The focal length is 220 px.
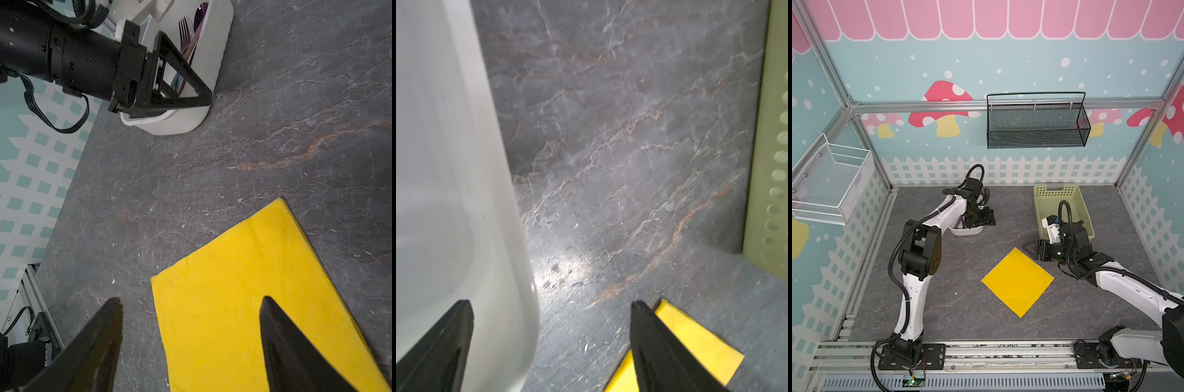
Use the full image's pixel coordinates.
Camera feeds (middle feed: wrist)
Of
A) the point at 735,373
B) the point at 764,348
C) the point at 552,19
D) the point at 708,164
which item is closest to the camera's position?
the point at 552,19

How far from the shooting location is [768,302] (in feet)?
1.08

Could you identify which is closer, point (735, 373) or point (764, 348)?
point (735, 373)

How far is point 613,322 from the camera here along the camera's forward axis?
0.633 ft

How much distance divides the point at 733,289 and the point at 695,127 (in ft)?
0.61

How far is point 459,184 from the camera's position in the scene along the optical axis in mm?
105

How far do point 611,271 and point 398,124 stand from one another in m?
0.16

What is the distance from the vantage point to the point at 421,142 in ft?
0.30

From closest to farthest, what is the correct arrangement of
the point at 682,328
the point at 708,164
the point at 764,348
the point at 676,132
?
1. the point at 676,132
2. the point at 708,164
3. the point at 682,328
4. the point at 764,348

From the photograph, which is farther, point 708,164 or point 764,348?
point 764,348

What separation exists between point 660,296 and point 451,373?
0.18 meters

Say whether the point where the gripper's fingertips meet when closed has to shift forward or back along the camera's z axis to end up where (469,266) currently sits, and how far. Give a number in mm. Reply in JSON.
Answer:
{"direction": "forward", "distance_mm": 24}

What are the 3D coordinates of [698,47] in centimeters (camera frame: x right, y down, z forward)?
(7.4, -10.1, 17.3)

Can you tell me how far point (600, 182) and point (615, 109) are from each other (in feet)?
0.15

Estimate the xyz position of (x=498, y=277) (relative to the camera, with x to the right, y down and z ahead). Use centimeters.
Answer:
(-5.9, 4.8, 12.9)

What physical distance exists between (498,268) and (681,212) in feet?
0.51

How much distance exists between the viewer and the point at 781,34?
0.20m

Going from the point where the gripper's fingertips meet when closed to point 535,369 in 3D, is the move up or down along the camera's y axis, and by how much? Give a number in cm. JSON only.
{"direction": "down", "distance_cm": 7.2}

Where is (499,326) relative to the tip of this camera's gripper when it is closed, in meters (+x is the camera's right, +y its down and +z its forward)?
(-0.042, 0.032, 0.044)

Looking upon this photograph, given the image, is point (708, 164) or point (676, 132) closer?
point (676, 132)

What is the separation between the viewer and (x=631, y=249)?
0.18 meters

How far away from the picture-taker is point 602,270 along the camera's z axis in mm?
173

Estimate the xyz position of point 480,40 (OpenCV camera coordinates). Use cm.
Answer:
(-5.5, -7.2, 9.8)

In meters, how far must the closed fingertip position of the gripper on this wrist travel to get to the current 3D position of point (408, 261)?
0.08

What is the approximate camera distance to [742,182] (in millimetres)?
240

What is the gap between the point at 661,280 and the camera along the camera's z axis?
0.21m

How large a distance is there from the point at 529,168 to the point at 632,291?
133 millimetres
